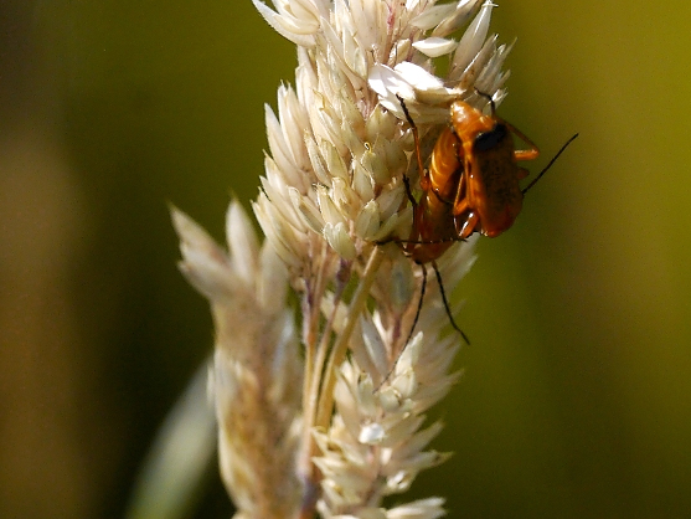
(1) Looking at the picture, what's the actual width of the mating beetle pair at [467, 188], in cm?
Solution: 0.6 cm
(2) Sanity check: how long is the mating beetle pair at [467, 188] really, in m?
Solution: 0.013 m
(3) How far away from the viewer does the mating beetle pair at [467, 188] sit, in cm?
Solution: 7.1 cm
